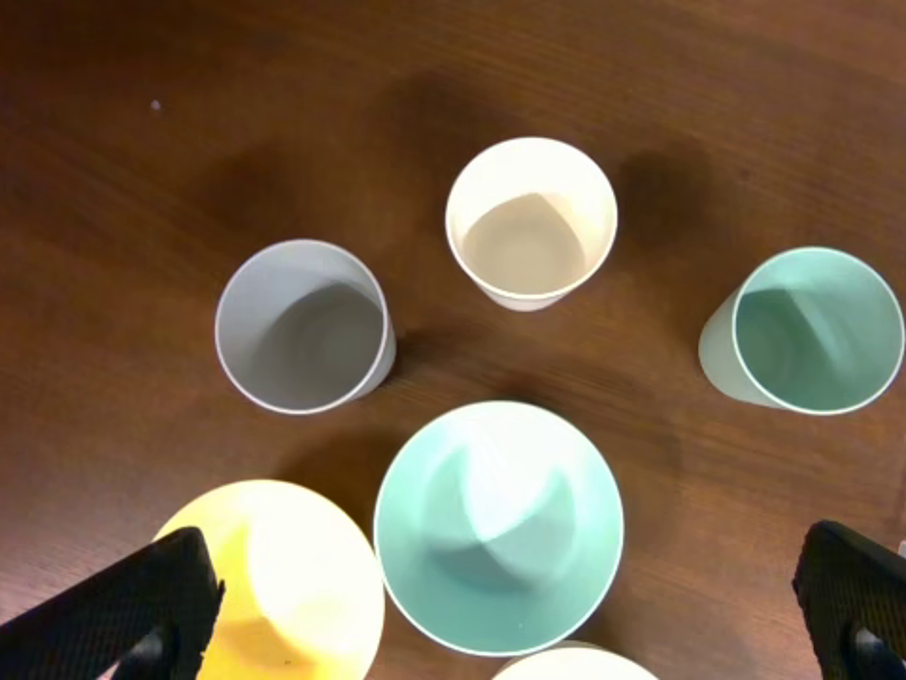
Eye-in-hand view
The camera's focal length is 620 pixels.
Checking alignment with the yellow bowl at (291,550): does the arm go left or right? left
How far ahead along the tool axis is the yellow bowl at (291,550) from the TCP? 0.180 m
Going 0.4 m along the direction the fingers point: short of the green cup at (497,518) still? no
In which direction and by how much should the end effector translate sideways to align with the green cup at (497,518)? left 0.009 m
